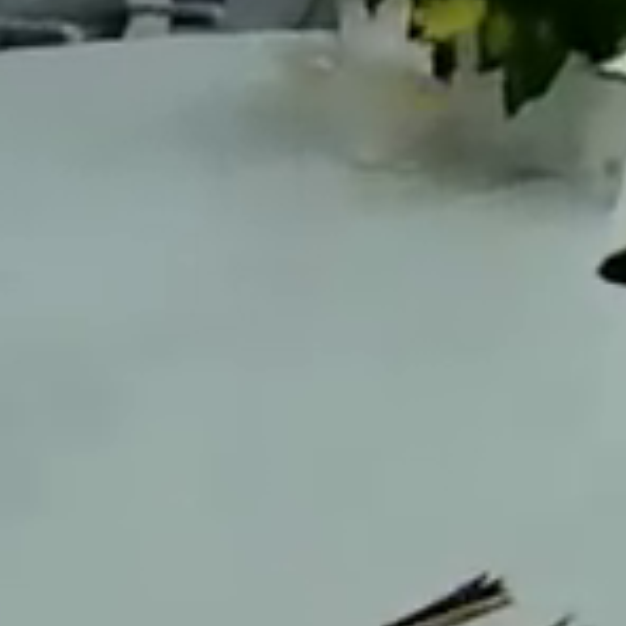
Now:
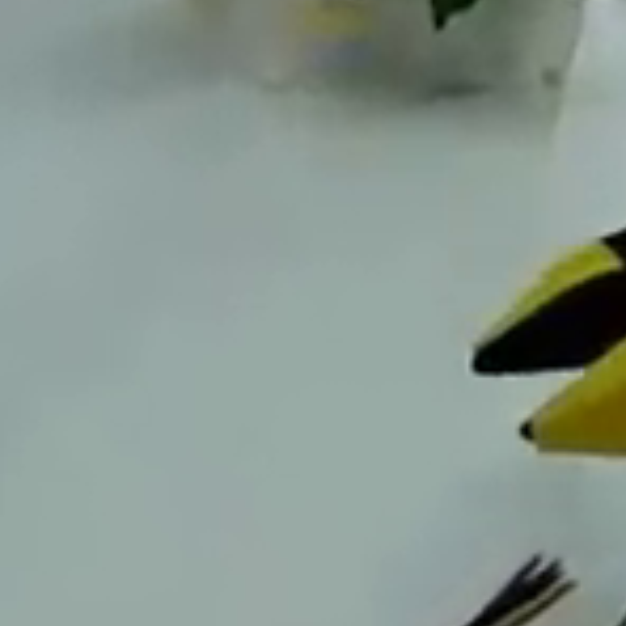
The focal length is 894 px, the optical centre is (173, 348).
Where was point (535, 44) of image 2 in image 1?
[599, 135]
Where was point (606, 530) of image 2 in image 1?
[554, 560]
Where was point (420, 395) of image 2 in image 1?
[421, 439]
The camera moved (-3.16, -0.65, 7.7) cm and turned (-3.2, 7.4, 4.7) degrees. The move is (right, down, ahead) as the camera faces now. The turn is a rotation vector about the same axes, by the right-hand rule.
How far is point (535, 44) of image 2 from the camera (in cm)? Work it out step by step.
Same point in image 1: (599, 135)
Lens distortion: too large to triangulate
Depth by eye ≈ 67.2 cm
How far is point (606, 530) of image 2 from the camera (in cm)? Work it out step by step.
Same point in image 1: (554, 560)
Lens distortion: too large to triangulate
Depth by eye ≈ 27.2 cm
